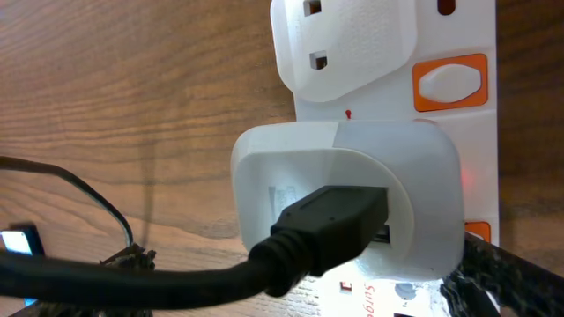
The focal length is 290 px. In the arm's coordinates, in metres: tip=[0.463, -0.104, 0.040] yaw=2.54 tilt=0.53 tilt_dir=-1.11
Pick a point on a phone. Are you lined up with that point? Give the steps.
Phone: at (20, 237)
Where the gripper would land: (328, 210)
Error right in the picture ≈ -0.341 m
Error up in the picture ≈ -0.090 m
Picture right, in the arm's axes = (cos(yaw), sin(yaw)) = (cos(2.54), sin(2.54)) = (-0.824, 0.566)
Picture up, in the arm's axes = (-sin(yaw), cos(yaw)) = (-0.566, -0.824)
Move = error right * picture right + error up * picture up = -0.341 * (-0.824, 0.566) + (-0.090) * (-0.566, -0.824) = (0.332, -0.119) m
Target = tip + move = (0.463, -0.104) + (0.332, -0.119) = (0.795, -0.223) m
Distance to move = sqrt(0.332^2 + (-0.119)^2) = 0.353 m
Lined up (within 0.02 m)? 0.353 >= 0.02, so no
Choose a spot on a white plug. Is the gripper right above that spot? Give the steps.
White plug: at (345, 40)
Where the gripper would land: (328, 210)
Error right in the picture ≈ 0.014 m
Error up in the picture ≈ 0.073 m
Picture right, in the arm's axes = (cos(yaw), sin(yaw)) = (cos(2.54), sin(2.54)) = (-0.824, 0.566)
Picture up, in the arm's axes = (-sin(yaw), cos(yaw)) = (-0.566, -0.824)
Move = error right * picture right + error up * picture up = 0.014 * (-0.824, 0.566) + 0.073 * (-0.566, -0.824) = (-0.053, -0.052) m
Target = tip + move = (0.463, -0.104) + (-0.053, -0.052) = (0.410, -0.156) m
Distance to move = sqrt((-0.053)^2 + (-0.052)^2) = 0.074 m
Lined up (within 0.02 m)? 0.074 >= 0.02, so no
